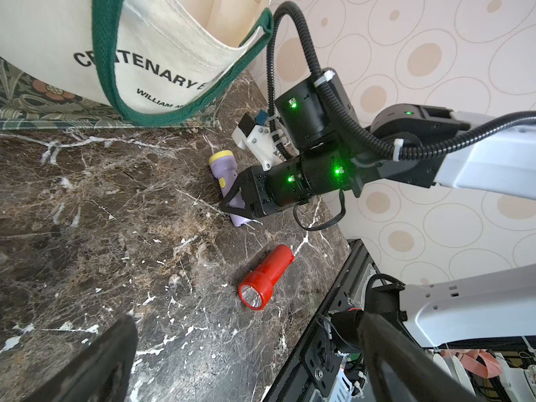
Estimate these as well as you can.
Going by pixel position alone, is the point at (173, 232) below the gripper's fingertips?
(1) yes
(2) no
2

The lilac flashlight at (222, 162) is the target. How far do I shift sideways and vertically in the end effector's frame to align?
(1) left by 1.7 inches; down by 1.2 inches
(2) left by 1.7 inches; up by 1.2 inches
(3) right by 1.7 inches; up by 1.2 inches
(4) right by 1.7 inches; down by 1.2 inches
1

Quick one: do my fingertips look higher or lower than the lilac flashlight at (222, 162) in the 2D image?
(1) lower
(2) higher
1

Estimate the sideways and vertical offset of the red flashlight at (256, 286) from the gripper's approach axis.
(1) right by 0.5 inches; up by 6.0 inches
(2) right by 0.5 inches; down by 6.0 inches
2

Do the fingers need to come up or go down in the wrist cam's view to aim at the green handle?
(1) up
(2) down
1

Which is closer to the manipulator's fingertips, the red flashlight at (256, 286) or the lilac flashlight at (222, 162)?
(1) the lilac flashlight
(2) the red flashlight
2

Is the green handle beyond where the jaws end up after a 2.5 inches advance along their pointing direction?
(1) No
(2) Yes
2

